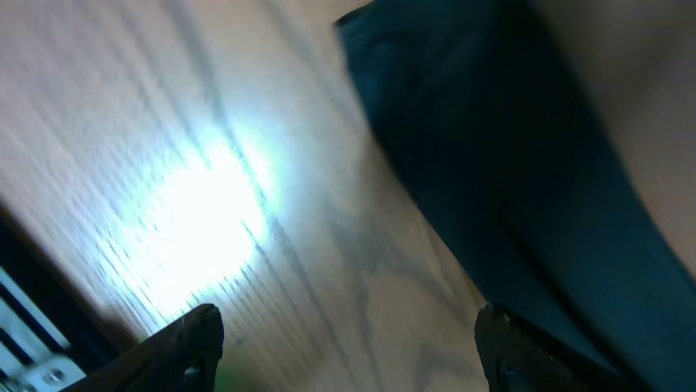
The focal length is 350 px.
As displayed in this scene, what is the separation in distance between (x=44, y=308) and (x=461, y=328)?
0.253m

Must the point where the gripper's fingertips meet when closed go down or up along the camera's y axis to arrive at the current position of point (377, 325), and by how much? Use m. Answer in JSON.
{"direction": "down", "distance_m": 0.049}

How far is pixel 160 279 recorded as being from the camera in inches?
8.49

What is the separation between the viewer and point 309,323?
225mm

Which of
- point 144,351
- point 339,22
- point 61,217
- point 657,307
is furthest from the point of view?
point 657,307

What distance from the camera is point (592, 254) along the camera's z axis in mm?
215

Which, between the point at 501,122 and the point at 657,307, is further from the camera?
the point at 657,307

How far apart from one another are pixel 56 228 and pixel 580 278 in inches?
12.57

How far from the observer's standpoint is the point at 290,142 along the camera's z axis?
0.643 feet

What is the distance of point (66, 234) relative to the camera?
8.16 inches

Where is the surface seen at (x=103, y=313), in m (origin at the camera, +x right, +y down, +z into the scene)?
(-0.156, 0.074, 0.221)

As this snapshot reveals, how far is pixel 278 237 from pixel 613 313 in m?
0.220

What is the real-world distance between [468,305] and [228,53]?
0.203 metres

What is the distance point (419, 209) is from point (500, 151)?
0.056 meters

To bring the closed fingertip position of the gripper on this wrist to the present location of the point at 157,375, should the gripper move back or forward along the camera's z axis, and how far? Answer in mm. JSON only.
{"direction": "back", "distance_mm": 29}

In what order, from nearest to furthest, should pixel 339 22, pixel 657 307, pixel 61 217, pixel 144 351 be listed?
1. pixel 144 351
2. pixel 339 22
3. pixel 61 217
4. pixel 657 307

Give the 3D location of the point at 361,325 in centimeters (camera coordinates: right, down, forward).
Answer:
(0.7, 8.2, 22.6)

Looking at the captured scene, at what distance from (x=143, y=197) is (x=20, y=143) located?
7.1 centimetres

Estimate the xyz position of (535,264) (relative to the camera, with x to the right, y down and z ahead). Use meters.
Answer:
(0.113, 0.042, 0.216)

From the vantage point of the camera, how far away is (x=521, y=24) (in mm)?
182

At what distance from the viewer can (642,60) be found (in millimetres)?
188

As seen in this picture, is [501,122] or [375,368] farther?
[375,368]

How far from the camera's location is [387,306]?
223mm

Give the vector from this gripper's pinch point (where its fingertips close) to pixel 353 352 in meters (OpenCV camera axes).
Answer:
(0.003, 0.068, 0.135)

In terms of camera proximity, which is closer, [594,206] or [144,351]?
[144,351]

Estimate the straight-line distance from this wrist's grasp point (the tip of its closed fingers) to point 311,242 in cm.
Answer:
11.8

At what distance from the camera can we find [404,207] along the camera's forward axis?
0.677 ft
